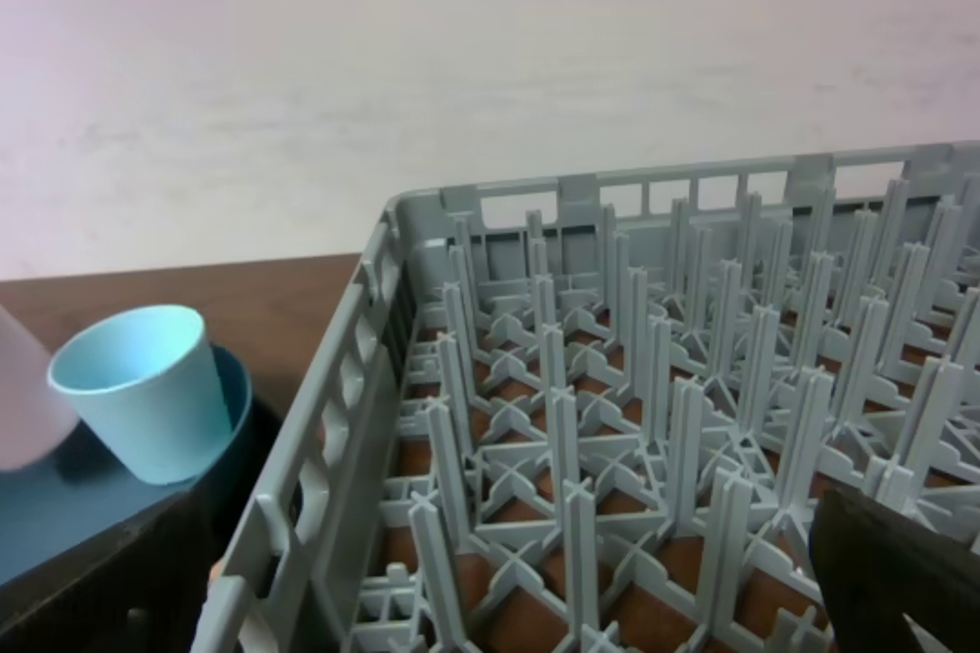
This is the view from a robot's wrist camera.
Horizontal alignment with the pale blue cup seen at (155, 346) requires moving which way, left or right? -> Left
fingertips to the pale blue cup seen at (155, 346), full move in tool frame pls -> 21.0 centimetres to the left, then 8.4 centimetres down, then 23.3 centimetres forward
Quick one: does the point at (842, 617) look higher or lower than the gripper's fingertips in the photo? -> Lower
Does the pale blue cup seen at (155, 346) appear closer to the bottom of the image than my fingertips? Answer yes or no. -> No
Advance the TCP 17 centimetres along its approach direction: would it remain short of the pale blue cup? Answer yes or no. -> Yes
